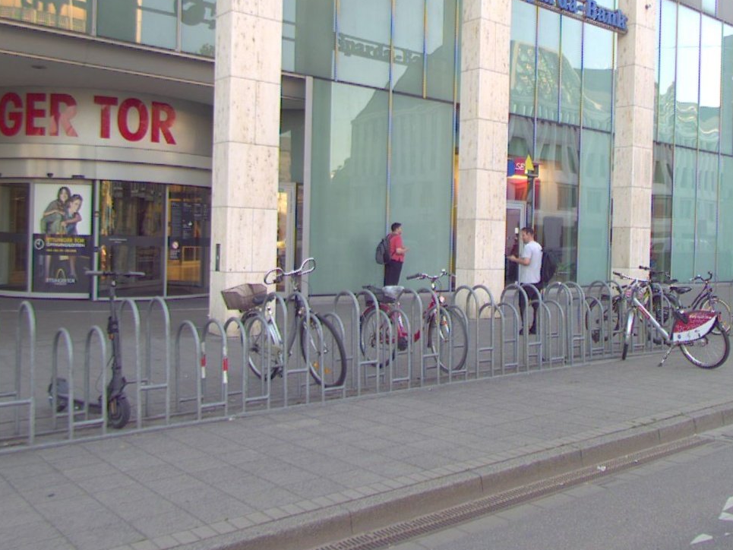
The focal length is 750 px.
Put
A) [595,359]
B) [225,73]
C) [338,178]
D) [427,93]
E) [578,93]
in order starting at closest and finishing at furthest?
[595,359] → [225,73] → [338,178] → [427,93] → [578,93]

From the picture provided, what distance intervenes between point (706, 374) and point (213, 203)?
23.0 feet

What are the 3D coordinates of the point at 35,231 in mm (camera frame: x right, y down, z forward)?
(-6738, -864, 15690)

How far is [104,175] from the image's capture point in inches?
609

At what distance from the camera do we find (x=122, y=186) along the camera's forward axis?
1867cm

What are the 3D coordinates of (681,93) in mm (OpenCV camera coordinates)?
(10339, -5735, 24041)

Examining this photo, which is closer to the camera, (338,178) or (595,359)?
(595,359)

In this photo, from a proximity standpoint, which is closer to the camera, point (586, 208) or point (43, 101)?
point (43, 101)

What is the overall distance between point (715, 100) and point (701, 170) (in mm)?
2499

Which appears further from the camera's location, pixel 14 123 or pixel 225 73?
pixel 14 123

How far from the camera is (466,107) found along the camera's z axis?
14.2 m

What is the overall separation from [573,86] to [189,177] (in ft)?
35.6

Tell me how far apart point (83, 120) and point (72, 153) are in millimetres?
676

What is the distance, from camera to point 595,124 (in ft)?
69.6

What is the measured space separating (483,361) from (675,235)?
56.4 feet

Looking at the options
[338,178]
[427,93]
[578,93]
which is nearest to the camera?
[338,178]

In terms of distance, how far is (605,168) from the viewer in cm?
2166

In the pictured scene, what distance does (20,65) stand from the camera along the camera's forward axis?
13589 millimetres

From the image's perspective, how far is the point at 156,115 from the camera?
15.6 m

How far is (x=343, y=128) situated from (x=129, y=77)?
173 inches

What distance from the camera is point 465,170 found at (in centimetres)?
1420

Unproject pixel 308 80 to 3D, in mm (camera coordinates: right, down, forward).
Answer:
(-1184, -3845, 15455)

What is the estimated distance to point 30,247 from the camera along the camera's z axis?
1571cm
